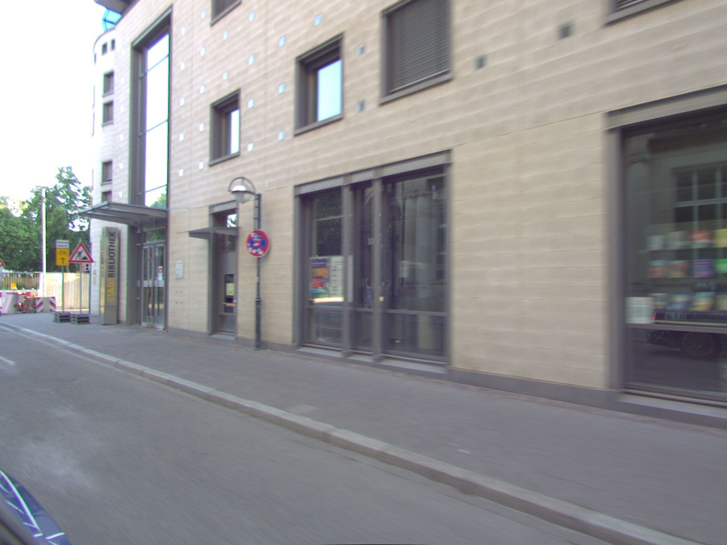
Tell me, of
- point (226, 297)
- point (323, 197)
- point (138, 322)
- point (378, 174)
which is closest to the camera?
point (378, 174)

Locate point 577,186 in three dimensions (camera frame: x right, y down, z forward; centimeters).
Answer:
(258, -101, 539)

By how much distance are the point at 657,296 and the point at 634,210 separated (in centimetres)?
100

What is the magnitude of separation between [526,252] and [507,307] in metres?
0.75

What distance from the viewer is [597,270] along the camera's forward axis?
5241 millimetres

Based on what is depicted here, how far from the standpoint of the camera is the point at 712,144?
581 centimetres

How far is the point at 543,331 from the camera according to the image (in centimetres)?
565

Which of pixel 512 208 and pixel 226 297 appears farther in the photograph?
pixel 226 297

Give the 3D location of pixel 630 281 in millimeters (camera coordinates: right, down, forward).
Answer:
(3115, 102, 5194)

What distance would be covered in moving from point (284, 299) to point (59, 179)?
5952cm

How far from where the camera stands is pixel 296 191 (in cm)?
936

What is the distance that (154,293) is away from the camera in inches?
583

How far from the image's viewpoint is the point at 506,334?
5987mm

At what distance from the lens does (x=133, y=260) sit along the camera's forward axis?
15862 millimetres

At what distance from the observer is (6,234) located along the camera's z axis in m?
47.8

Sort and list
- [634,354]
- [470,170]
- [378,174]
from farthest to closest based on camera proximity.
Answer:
[378,174] > [470,170] > [634,354]

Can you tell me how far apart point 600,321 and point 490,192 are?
7.10ft

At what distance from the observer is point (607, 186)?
17.0 feet

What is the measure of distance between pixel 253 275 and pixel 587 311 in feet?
23.4

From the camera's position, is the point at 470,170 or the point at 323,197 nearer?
the point at 470,170

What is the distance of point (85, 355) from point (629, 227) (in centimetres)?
1078

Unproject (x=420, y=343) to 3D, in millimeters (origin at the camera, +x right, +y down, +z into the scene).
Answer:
(1423, 1723, 11315)

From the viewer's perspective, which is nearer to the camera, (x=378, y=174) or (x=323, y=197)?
(x=378, y=174)
